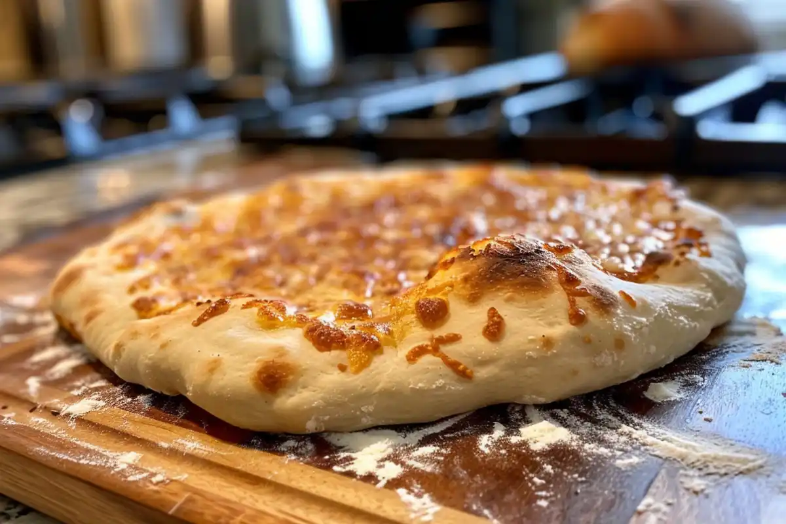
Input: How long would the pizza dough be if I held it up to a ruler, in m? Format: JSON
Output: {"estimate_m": 0.280}
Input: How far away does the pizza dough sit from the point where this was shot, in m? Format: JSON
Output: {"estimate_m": 0.473}
